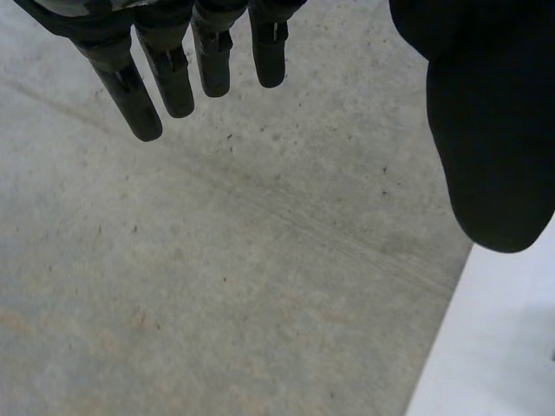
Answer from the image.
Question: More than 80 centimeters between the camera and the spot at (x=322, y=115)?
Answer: nope

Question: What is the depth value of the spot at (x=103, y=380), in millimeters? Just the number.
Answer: 506

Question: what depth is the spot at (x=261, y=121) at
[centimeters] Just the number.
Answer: 58.3

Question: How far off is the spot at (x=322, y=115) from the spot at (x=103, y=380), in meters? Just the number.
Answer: 0.542

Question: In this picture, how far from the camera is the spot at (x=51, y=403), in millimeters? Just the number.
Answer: 504

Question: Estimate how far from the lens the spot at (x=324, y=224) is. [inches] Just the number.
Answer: 21.2

